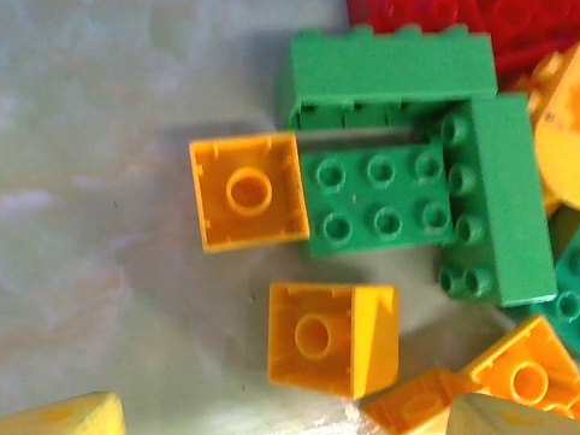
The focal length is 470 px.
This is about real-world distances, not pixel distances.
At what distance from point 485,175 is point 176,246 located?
0.326 feet

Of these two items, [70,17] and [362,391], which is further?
[70,17]

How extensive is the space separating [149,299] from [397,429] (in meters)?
0.086

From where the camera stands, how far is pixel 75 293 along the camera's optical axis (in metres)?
0.148

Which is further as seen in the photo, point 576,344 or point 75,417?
point 576,344

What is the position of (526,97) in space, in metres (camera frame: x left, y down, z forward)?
(-0.074, -0.037, 0.150)

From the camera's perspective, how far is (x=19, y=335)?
14.3cm

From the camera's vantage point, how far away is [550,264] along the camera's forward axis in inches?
5.66

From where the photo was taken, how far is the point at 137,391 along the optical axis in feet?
0.484

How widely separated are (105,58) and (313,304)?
0.348ft

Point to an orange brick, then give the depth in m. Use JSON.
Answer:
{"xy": [329, 336], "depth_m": 0.142}

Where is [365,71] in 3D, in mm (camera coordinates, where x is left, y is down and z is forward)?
(-22, -42, 141)

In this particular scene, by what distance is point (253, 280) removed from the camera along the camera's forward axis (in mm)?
158

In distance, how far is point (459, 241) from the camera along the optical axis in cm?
15.5

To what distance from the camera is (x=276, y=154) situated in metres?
0.144

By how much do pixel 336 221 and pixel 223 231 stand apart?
3.4 centimetres

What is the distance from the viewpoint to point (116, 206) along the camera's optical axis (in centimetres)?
15.3
